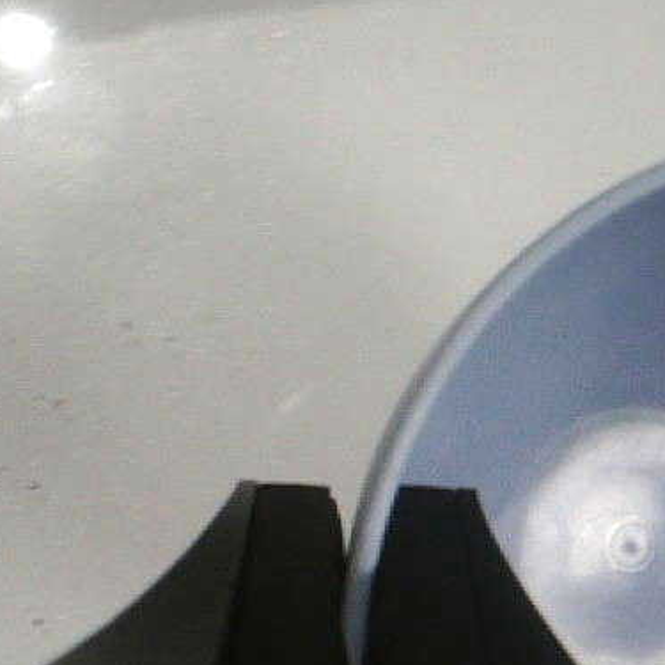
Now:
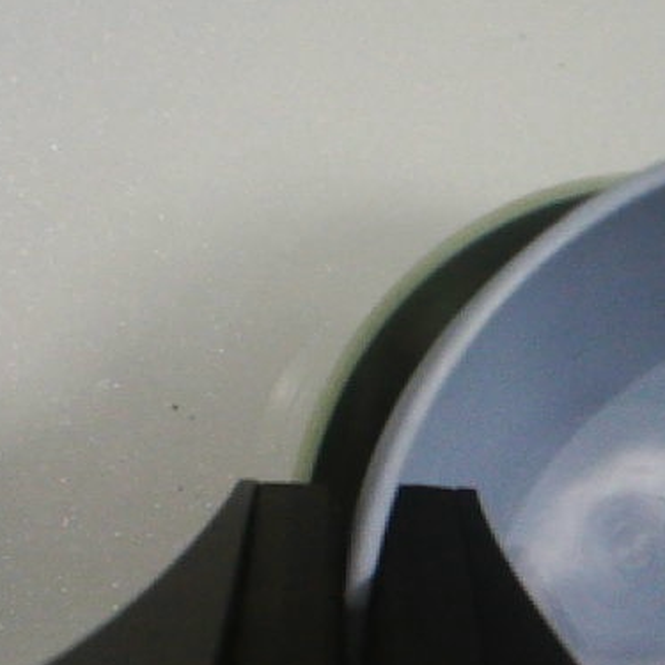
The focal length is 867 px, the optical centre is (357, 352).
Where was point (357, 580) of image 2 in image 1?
moved
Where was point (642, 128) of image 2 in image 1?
out of view
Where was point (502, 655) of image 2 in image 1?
on the gripper
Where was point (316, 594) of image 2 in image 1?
on the gripper
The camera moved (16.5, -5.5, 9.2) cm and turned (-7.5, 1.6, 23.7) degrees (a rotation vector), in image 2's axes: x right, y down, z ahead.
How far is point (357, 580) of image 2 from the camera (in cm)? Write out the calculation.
Match in image 1: it moved, so can't triangulate
Depth by eye ≈ 9.9 cm
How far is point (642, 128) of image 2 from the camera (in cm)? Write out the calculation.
Match in image 1: out of view, so can't triangulate
Depth by eye ≈ 21.8 cm
